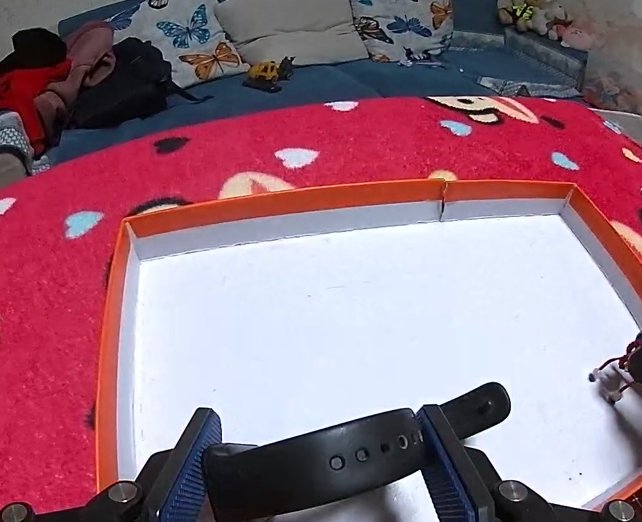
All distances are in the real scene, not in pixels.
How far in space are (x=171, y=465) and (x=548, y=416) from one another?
0.538 ft

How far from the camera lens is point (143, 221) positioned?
19.4 centimetres

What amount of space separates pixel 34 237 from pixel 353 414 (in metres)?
0.25

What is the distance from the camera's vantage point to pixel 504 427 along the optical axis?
0.15 m

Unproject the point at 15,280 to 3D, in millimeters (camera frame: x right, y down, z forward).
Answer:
(-202, 6, 205)

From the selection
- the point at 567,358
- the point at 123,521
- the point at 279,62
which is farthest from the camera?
the point at 279,62

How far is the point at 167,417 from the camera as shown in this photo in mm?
148

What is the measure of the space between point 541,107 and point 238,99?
3.213ft

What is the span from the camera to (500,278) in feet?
0.70

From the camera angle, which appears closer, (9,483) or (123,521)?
(123,521)

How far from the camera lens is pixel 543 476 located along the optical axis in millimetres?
134

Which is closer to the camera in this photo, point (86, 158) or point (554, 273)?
point (554, 273)

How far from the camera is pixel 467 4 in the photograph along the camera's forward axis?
1.73m

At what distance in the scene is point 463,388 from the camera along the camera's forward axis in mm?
164

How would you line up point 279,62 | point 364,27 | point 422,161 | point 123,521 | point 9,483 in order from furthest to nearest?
point 364,27 → point 279,62 → point 422,161 → point 9,483 → point 123,521

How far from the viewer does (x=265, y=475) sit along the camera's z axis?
83 mm

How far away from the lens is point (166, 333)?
17.7 cm

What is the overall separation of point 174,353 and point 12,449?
10.0 centimetres

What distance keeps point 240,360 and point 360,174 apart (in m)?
0.17

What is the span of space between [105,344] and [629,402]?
10.30 inches

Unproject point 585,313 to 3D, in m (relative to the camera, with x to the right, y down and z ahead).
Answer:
(0.160, 0.026, 0.199)

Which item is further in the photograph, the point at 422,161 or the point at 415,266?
the point at 422,161

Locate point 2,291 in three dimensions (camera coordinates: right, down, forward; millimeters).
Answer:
(-211, 13, 199)
